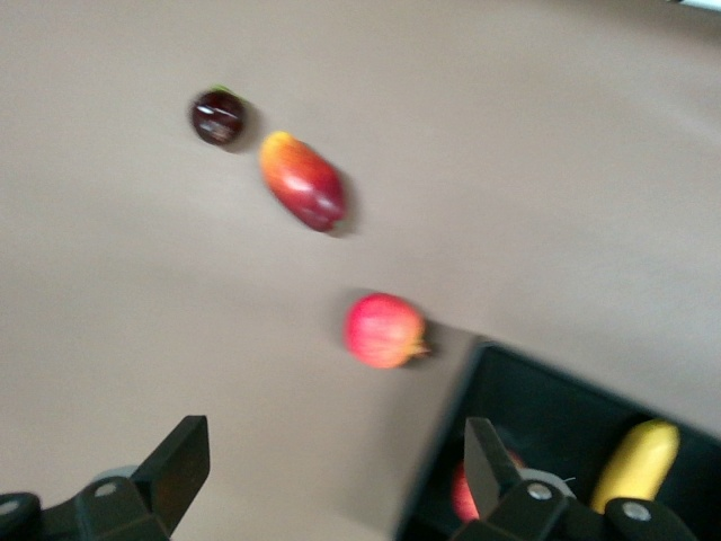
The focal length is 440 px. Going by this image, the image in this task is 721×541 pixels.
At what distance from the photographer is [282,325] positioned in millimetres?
514

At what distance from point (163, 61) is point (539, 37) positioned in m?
0.43

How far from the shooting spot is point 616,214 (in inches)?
17.70

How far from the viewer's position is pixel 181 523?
54.6 centimetres

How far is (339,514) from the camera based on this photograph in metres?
0.51

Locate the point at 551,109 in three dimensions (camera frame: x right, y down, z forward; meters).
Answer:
(0.197, -0.174, 0.456)

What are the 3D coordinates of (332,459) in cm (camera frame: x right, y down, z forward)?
(-3.7, 21.5, 51.0)

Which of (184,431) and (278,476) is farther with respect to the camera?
(278,476)

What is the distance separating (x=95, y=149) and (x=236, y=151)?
0.19 metres

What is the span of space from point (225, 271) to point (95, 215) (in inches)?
7.56

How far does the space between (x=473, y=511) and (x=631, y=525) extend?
36.5 cm

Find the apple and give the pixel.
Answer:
(462, 496)

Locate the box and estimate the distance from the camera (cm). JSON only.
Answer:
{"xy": [541, 399], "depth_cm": 46.8}

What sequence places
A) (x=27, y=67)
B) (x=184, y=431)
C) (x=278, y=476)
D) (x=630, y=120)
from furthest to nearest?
1. (x=27, y=67)
2. (x=278, y=476)
3. (x=630, y=120)
4. (x=184, y=431)

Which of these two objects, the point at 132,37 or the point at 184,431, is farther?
the point at 132,37

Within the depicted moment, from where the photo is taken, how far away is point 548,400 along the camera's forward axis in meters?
0.47

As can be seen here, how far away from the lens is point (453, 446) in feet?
1.59

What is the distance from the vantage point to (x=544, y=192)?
46.1cm

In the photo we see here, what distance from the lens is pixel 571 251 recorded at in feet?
1.50
